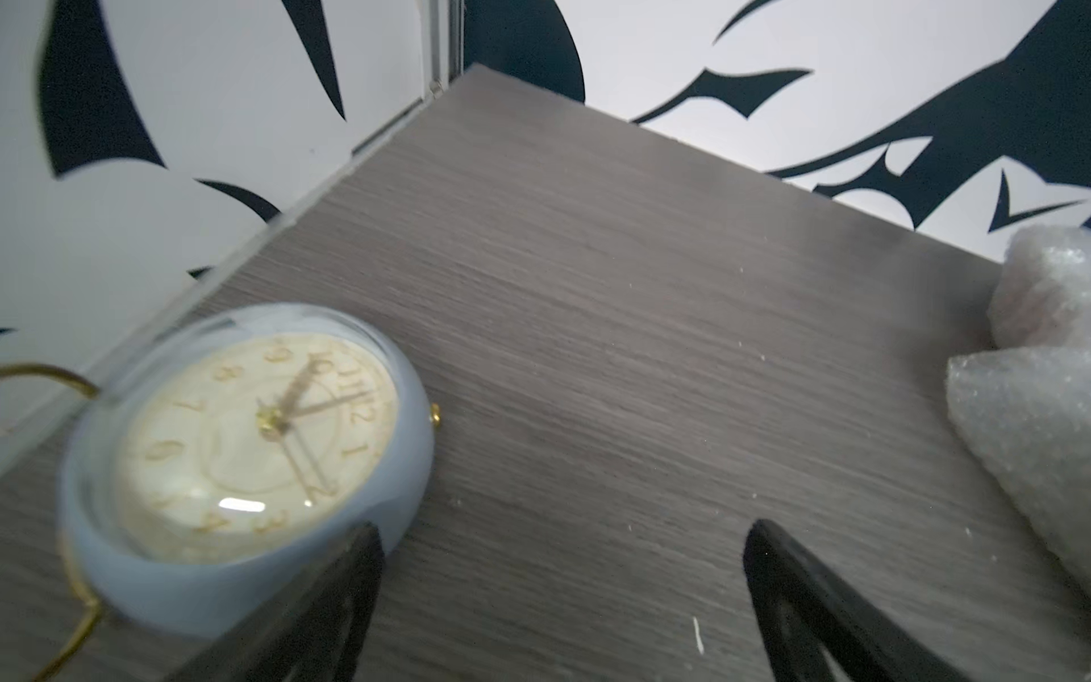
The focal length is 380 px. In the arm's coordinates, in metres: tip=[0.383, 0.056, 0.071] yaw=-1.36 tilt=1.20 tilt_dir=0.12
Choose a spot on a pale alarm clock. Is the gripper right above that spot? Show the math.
Pale alarm clock: at (255, 441)
Where the gripper would land: (522, 583)
Gap right in the image ~ -0.080 m
Gap up in the image ~ 0.022 m
Image right, in the arm's axes = (cos(yaw), sin(yaw)) = (cos(-1.36), sin(-1.36)) = (0.209, -0.978)
Image up, in the arm's axes = (-sin(yaw), cos(yaw)) = (0.978, 0.209)
Move = gap right * image right + gap up * image up = -0.080 * (0.209, -0.978) + 0.022 * (0.978, 0.209) = (0.005, 0.083) m
Goal = tip + move = (0.383, 0.056) + (0.005, 0.083) = (0.388, 0.139) m
Length of the move = sqrt(0.005**2 + 0.083**2) = 0.083 m
Lined up (within 0.02 m)? 0.083 >= 0.02, so no
